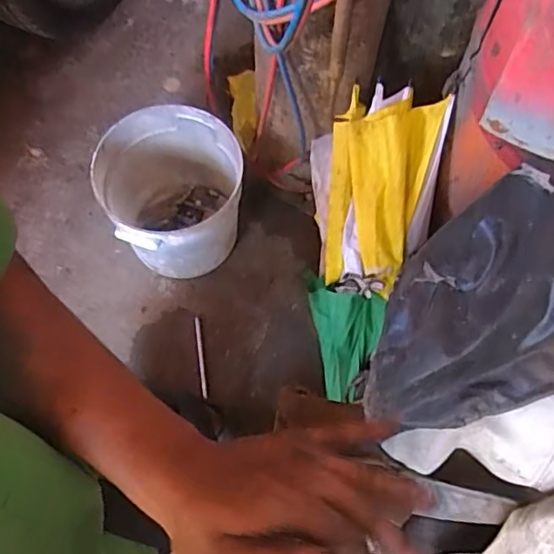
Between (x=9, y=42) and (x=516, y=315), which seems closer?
(x=516, y=315)

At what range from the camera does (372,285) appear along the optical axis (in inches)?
45.13

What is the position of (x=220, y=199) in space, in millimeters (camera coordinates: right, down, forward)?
(-145, -202, 1476)

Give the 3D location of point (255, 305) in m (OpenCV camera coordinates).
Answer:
(-0.052, 0.070, 1.403)

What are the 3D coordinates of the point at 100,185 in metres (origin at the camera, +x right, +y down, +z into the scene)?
(-0.389, -0.201, 1.258)

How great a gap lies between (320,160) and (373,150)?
0.23 metres

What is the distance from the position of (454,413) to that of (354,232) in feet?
1.62

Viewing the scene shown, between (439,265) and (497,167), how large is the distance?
24.7cm

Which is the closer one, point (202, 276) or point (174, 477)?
point (174, 477)

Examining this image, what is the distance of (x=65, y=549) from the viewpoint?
332mm

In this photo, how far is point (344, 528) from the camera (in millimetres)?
306

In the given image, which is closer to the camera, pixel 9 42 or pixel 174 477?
pixel 174 477

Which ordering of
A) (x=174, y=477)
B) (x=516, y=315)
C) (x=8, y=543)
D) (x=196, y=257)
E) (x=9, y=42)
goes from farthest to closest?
(x=9, y=42) → (x=196, y=257) → (x=516, y=315) → (x=174, y=477) → (x=8, y=543)

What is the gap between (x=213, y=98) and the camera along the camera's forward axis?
164.4cm

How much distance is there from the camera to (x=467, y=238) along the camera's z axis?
0.81 meters

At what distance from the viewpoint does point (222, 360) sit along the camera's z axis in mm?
1349

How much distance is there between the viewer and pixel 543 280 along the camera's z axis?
2.251 feet

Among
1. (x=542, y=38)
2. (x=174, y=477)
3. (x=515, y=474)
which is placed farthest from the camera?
(x=515, y=474)

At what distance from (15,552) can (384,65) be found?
1.17 meters

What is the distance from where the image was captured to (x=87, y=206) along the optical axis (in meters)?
1.51

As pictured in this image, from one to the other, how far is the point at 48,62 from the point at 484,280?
1.43 m

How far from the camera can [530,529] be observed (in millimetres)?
752

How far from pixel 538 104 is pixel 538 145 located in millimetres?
47
